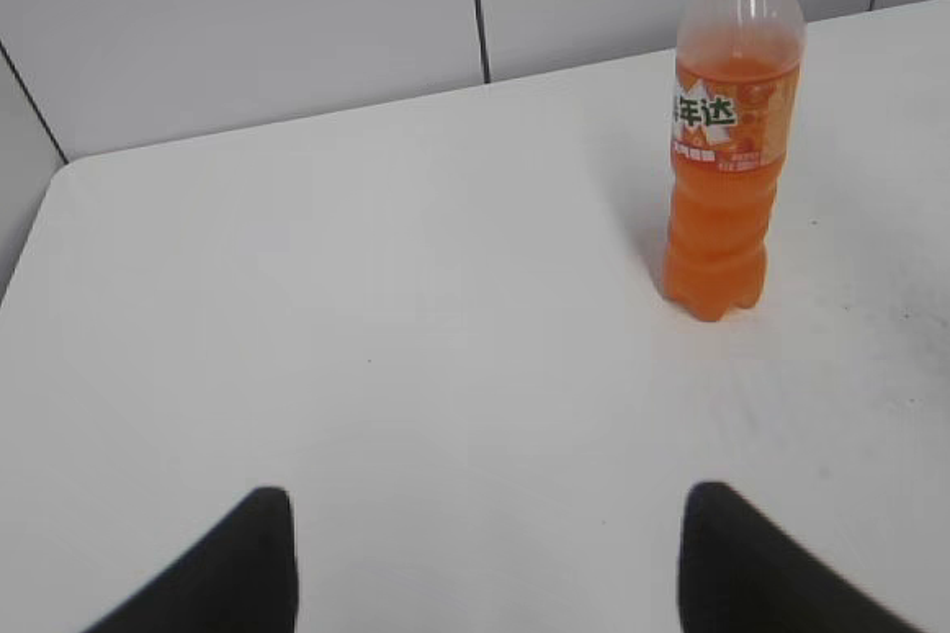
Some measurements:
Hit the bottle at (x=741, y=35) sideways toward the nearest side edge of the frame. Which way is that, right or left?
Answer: right
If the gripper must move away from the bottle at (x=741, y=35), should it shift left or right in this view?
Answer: left
